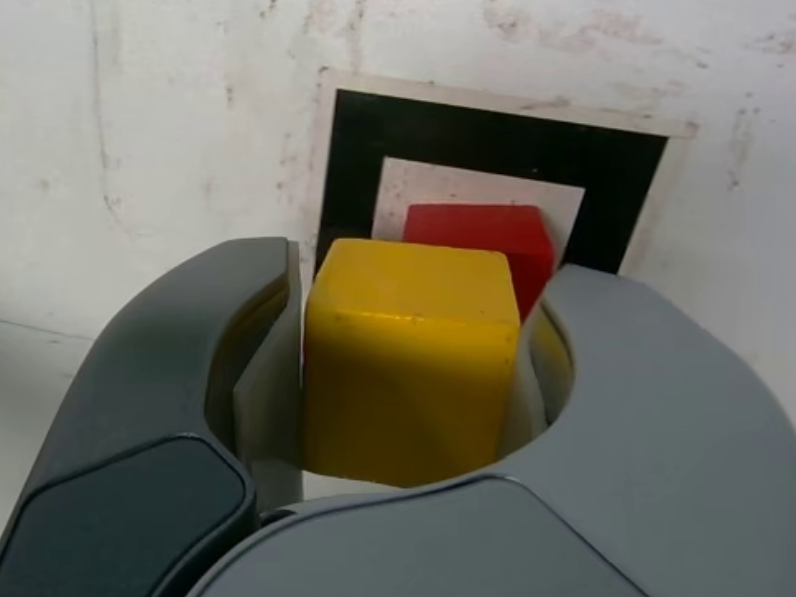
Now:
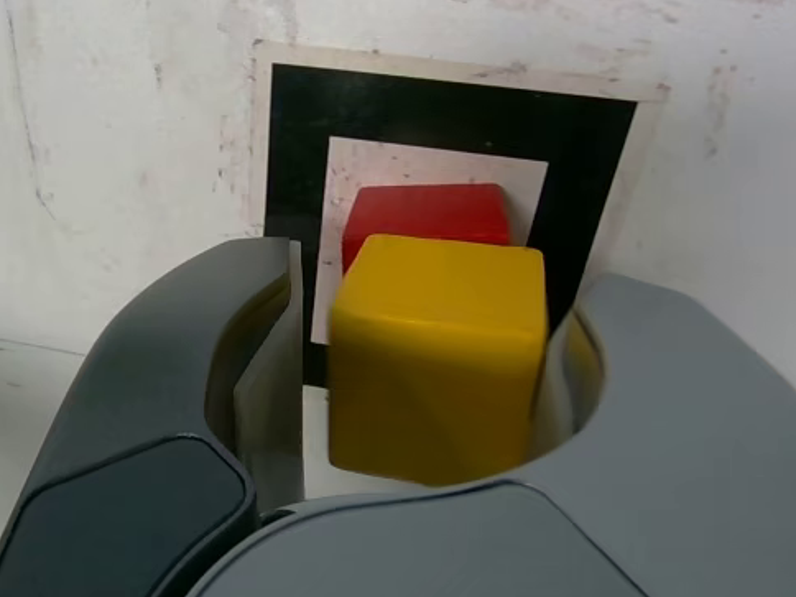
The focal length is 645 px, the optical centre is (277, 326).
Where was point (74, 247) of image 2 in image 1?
[136, 249]
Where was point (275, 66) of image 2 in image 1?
[339, 91]
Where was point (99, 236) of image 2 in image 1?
[160, 239]
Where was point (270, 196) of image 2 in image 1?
[325, 209]
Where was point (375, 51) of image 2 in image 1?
[431, 82]
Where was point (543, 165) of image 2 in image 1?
[580, 191]
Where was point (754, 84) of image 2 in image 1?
[775, 125]
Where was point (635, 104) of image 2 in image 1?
[666, 139]
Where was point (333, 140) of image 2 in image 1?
[387, 160]
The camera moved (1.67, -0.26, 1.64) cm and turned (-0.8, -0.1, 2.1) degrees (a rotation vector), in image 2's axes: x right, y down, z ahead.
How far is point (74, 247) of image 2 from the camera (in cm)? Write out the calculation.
Same point in image 1: (136, 249)
Lens distortion: small
Corrected for the turn = (136, 249) rotated by (0.8, 0.1, -2.1) degrees = (134, 245)
Disparity in x = 134 - 74 = 60 px
Pixels from centre = 134 - 277 = -143 px
Depth = (focal length * move right - pixels from centre * move ahead) / disparity = (645 * 1.67 - (-143) * 1.64) / 60 = (1077.15 - (-234.52)) / 60 = 1311.67 / 60 = 21.9 cm
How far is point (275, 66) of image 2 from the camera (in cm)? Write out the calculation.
Same point in image 1: (339, 91)
Lens distortion: small
Corrected for the turn = (339, 91) rotated by (0.8, 0.1, -2.1) degrees = (332, 79)
Disparity in x = 332 - 275 = 57 px
Pixels from centre = 332 - 277 = 55 px
Depth = (focal length * move right - pixels from centre * move ahead) / disparity = (645 * 1.67 - 55 * 1.64) / 57 = (1077.15 - 90.2) / 57 = 986.95 / 57 = 17.3 cm
